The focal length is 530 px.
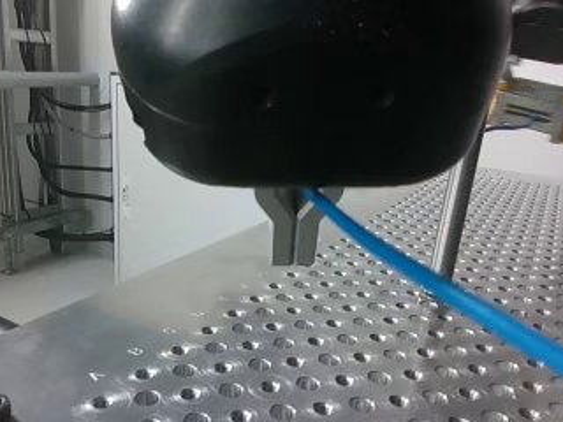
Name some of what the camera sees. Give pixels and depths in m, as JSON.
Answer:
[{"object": "table", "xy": [243, 350], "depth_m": 0.208}]

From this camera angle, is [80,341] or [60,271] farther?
[60,271]

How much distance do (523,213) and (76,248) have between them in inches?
73.05

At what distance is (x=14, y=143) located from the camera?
69.26 inches

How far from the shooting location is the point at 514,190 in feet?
1.910

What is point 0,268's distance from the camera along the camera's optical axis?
6.134 feet

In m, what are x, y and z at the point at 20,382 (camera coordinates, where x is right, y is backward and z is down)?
(-0.087, -0.173, 0.057)

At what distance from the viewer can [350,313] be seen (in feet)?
0.824

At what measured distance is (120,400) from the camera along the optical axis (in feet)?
0.558

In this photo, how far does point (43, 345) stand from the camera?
0.643 ft

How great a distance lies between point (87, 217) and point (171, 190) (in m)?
0.646

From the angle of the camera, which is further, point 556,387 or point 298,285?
point 298,285

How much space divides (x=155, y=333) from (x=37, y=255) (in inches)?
77.83

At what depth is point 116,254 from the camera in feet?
5.569

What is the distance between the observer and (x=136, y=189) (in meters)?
1.604

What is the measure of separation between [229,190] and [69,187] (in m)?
0.856

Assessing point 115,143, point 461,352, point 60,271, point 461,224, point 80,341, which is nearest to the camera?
point 80,341

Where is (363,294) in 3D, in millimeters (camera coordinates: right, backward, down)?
(42, -277, 43)
